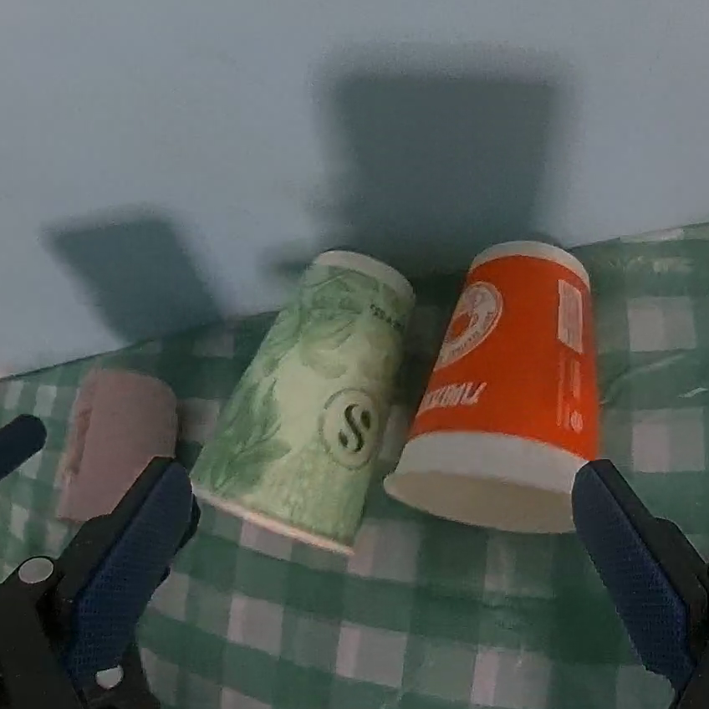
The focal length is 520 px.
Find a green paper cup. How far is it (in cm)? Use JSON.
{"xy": [287, 458], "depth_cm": 19.2}
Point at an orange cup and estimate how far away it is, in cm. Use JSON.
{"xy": [501, 440], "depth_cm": 15.3}
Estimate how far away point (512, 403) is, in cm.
16.1
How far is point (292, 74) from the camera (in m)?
0.170
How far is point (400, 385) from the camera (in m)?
0.269
